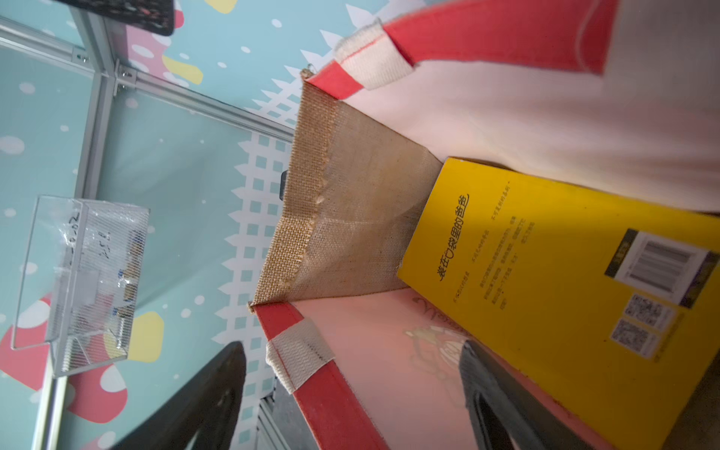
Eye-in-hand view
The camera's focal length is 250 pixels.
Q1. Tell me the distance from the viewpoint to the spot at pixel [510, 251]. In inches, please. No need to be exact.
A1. 9 in.

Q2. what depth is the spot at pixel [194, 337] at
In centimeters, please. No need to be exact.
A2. 63 cm.

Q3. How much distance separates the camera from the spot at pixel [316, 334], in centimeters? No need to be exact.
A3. 19 cm.

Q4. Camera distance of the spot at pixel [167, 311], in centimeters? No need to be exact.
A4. 59 cm.

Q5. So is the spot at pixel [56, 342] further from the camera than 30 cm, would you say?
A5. Yep.

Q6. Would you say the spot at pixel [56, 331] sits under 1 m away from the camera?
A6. Yep.

